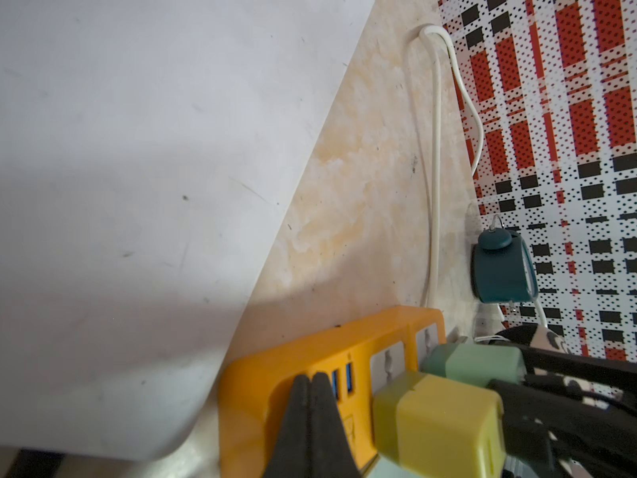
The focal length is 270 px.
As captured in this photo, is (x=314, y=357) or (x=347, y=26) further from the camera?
(x=347, y=26)

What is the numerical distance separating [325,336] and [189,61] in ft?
0.412

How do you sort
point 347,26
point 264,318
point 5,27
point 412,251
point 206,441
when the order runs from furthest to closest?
point 412,251, point 347,26, point 264,318, point 206,441, point 5,27

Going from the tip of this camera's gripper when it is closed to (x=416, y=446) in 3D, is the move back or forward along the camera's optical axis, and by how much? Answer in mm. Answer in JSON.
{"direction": "forward", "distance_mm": 18}

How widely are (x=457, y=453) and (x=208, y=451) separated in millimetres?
94

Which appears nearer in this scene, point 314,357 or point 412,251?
point 314,357

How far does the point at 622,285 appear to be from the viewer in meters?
0.413

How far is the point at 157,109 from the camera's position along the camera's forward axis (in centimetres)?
8.3

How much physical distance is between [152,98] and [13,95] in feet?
0.102

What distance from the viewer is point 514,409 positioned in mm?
134

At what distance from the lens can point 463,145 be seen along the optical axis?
0.392 metres

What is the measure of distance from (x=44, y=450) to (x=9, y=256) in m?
0.048

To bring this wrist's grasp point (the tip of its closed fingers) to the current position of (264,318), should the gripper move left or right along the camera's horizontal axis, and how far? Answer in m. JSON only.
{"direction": "left", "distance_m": 0.022}

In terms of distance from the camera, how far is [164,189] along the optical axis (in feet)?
0.273

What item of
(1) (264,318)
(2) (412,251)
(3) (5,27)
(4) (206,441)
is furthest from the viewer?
(2) (412,251)

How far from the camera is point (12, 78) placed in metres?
0.060

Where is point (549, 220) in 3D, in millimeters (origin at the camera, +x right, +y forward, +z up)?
(366, 441, 27)

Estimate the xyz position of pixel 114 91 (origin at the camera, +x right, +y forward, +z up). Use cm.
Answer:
(-5.9, 7.5, 4.0)

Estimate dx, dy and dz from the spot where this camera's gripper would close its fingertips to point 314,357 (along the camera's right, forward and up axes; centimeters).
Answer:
(0.2, 1.5, 0.4)

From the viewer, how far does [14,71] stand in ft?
0.198

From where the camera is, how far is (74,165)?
6.8 cm

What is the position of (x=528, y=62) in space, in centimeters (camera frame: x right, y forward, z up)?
(30.3, 39.7, 24.0)

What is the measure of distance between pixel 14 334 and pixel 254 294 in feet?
0.242

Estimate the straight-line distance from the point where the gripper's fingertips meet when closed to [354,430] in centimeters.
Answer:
4.0

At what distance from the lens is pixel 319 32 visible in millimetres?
149

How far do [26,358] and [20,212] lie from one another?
32 millimetres

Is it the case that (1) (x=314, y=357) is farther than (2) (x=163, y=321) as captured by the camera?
Yes
